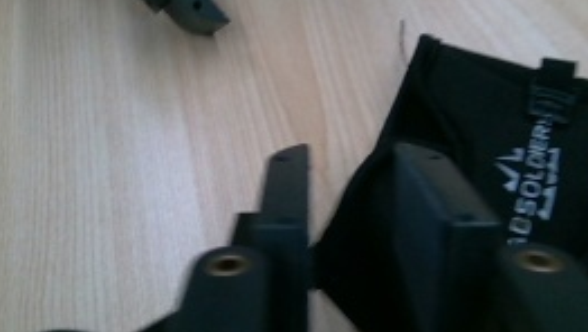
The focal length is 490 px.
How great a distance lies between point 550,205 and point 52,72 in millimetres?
172

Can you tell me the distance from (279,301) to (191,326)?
17mm

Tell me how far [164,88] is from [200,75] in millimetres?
13

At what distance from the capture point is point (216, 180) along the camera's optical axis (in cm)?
15.3

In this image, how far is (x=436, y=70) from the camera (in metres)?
0.158

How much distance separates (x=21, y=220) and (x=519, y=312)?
5.88 inches

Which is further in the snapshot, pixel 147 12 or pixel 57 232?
pixel 147 12

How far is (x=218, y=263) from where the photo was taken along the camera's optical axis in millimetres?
70

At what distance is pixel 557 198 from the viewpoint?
11.9cm

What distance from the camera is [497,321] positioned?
6.8 centimetres

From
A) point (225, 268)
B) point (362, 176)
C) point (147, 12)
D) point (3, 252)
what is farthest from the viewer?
point (147, 12)

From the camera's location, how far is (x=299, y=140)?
0.155 metres

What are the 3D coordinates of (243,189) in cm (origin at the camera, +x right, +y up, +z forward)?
(-1.5, -0.7, 15.0)

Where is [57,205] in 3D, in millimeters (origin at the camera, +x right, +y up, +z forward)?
(-75, -12, 158)

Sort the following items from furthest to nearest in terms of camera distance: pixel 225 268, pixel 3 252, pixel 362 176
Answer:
pixel 3 252 → pixel 362 176 → pixel 225 268

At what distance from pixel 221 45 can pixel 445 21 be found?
0.264 feet

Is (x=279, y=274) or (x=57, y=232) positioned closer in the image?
(x=279, y=274)

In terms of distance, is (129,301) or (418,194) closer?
(418,194)

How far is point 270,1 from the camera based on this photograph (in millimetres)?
184

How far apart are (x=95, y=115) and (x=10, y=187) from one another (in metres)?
0.035

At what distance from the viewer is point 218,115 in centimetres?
16.4

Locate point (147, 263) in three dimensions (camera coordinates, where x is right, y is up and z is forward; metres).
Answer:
(-0.043, -0.028, 0.144)

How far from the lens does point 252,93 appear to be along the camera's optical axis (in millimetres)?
166
